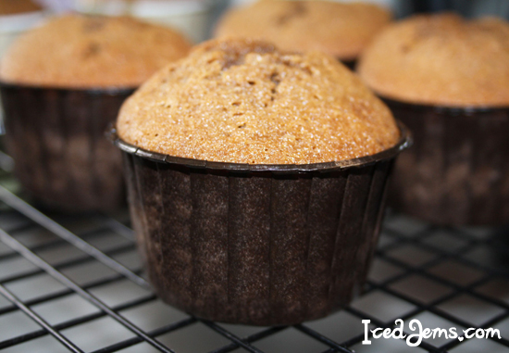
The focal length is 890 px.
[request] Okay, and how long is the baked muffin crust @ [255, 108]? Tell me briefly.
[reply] Maybe 61 mm.
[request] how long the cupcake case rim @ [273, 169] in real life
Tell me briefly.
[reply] Around 66 mm long.
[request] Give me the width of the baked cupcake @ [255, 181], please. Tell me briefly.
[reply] Around 65 mm, I'd say.
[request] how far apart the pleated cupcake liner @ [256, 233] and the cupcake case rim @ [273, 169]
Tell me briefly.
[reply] roughly 17 mm
